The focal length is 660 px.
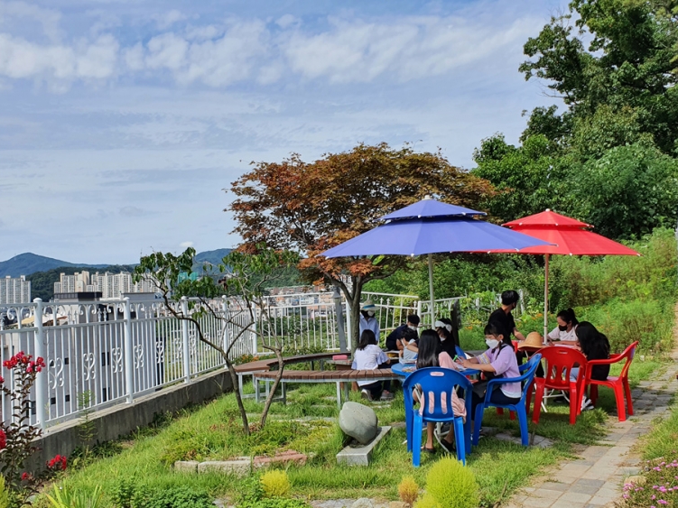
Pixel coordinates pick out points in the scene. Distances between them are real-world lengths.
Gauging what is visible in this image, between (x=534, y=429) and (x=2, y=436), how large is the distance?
478 cm

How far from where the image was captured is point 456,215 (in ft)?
22.0

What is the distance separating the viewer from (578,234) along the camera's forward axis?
836 centimetres

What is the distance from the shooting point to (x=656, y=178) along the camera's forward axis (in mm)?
18422

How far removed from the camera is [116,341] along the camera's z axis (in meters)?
7.46

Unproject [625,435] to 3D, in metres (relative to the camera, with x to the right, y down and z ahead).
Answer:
(2.81, 1.78, 6.50)

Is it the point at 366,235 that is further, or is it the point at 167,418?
the point at 167,418

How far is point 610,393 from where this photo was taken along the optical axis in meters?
8.50

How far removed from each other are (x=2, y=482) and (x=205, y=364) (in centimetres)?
672

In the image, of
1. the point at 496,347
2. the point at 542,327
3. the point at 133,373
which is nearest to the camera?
the point at 496,347

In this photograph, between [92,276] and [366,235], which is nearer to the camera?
[366,235]

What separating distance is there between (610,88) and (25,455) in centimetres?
2359

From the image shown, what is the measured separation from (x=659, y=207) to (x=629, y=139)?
378 centimetres

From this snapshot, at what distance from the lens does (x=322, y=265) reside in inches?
387

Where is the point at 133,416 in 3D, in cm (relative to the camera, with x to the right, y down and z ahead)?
(-235, 186, 745)

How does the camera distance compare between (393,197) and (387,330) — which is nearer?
(393,197)

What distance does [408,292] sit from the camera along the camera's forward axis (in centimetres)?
1752

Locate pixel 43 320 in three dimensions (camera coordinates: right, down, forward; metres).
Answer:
(-2.80, 0.63, 6.18)

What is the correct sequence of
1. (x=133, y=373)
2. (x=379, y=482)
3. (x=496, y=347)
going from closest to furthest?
(x=379, y=482)
(x=496, y=347)
(x=133, y=373)

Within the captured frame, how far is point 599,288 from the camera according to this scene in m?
15.0

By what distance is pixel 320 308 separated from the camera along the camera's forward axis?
1302cm

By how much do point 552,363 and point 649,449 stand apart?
1.80 meters

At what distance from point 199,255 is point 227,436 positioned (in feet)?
6.00
